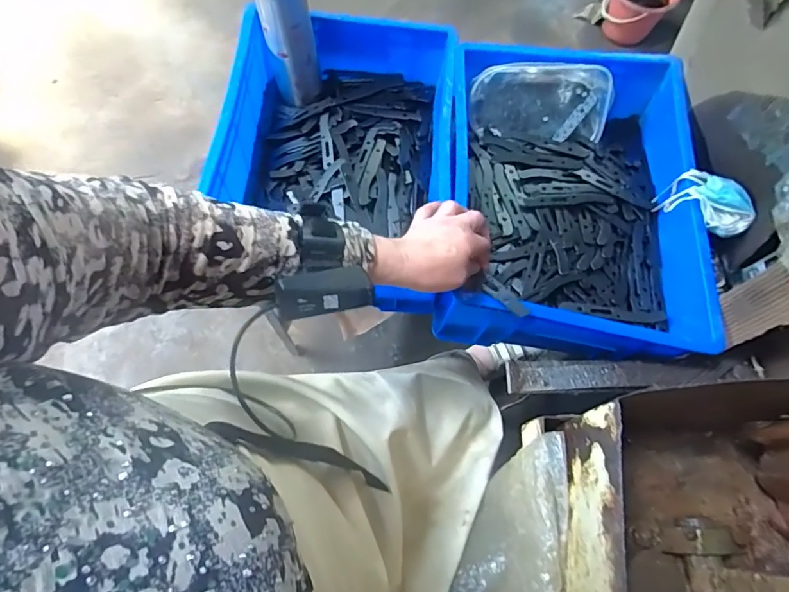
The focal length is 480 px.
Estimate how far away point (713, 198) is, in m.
0.558
